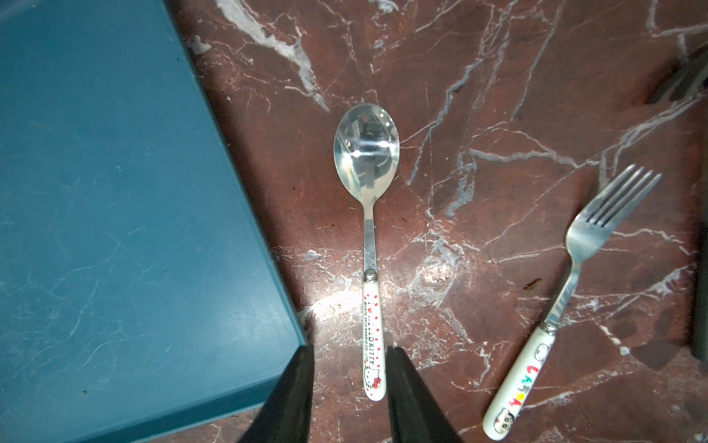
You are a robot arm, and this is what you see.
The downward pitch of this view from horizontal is 77°.
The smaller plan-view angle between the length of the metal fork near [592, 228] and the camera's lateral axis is 69°.
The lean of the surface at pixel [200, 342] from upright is 88°.
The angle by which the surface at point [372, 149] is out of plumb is 77°.
